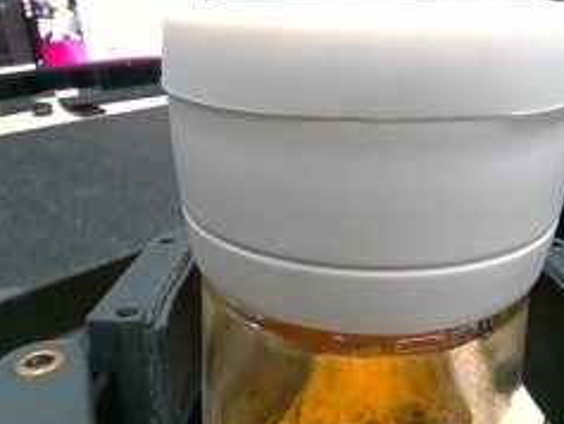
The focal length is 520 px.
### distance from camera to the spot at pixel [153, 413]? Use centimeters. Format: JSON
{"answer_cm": 7.7}

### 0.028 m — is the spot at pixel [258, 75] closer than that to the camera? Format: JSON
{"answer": false}

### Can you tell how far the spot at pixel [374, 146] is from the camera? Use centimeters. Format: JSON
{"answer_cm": 6.0}

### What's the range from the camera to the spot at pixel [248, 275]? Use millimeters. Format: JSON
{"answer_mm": 73}

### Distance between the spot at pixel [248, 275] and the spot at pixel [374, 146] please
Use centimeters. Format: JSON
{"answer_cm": 2.6}

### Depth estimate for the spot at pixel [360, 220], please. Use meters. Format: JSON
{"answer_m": 0.064}

